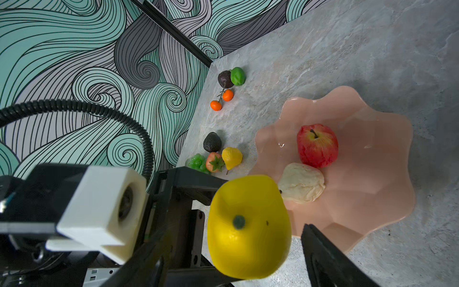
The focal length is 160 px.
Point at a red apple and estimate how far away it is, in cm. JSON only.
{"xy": [316, 138], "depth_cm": 26.3}
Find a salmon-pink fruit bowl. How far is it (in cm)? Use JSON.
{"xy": [365, 199], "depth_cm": 23.1}
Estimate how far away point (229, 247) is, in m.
0.091
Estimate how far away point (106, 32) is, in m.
0.582
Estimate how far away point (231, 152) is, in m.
0.433
